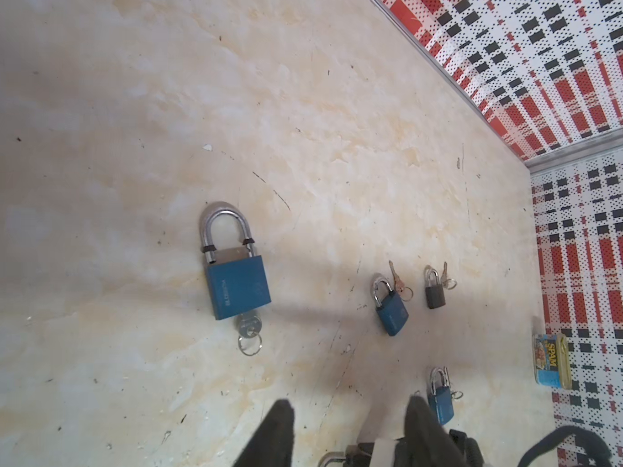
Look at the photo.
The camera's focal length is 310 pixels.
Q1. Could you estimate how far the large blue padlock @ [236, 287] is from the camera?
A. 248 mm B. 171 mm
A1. A

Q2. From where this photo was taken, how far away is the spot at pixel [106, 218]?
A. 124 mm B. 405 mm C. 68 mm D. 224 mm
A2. D

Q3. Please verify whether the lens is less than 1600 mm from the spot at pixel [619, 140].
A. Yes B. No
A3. A

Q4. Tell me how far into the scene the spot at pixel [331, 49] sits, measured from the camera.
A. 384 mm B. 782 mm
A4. A

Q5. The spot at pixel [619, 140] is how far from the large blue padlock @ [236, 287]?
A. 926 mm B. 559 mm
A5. A

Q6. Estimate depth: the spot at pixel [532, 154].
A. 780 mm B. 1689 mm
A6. A

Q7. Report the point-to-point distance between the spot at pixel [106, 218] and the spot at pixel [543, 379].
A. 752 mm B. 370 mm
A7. A

